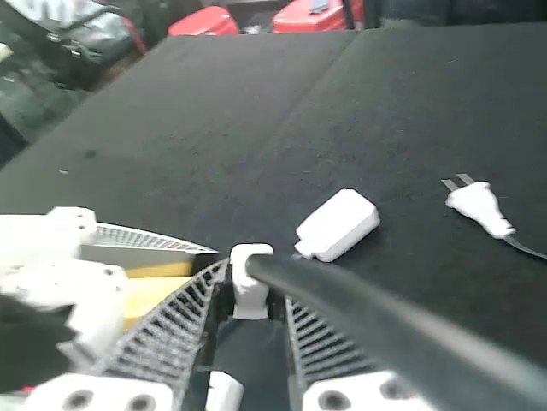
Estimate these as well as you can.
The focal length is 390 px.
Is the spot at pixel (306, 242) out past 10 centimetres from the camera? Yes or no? Yes.
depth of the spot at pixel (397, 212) Around 26.3 centimetres.
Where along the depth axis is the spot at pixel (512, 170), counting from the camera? Around 25.0 centimetres.
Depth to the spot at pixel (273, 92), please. Around 41.4 centimetres.
